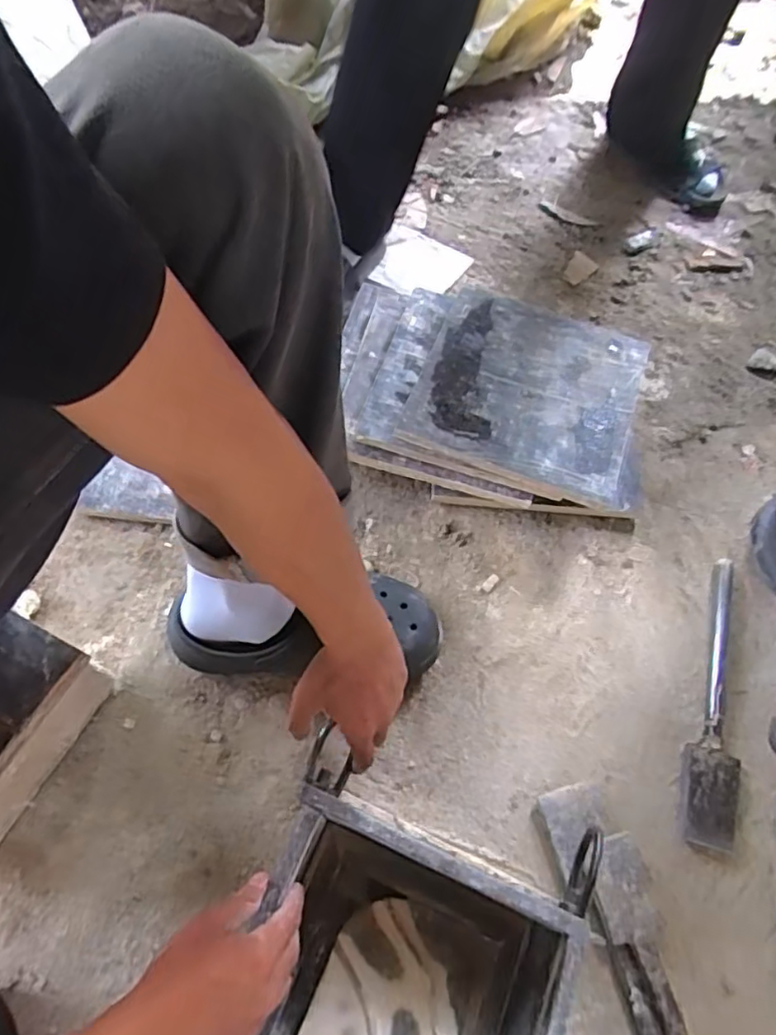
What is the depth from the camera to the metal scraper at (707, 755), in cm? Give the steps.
Opposite edges: (714, 565), (714, 853)
True span across the view ≈ 31.0 cm
Apparent span = 853 - 565 = 288 px
Focal length ≈ 630 px
Distance = focal length · true span / apparent span = 630 · 31.0 / 288 = 67.8 cm
